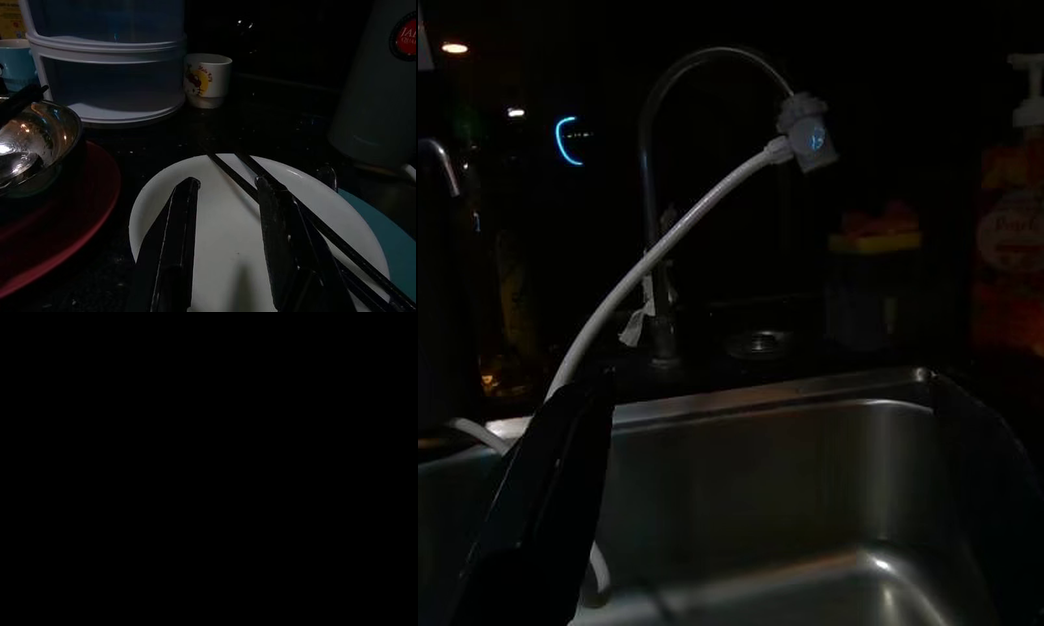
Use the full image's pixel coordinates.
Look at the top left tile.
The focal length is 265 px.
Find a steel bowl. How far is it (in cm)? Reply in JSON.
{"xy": [32, 146], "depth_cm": 23.5}
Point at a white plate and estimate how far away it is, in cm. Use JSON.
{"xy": [227, 234], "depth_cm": 20.3}
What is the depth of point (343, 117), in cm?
35.0
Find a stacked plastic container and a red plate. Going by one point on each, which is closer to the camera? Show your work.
Stacked plastic container: at (107, 58), depth ≈ 32.9 cm
Red plate: at (59, 227), depth ≈ 19.6 cm
Depths: 19.6 < 32.9
Closer to the camera: red plate
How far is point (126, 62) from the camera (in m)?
0.34
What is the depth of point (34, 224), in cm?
18.6
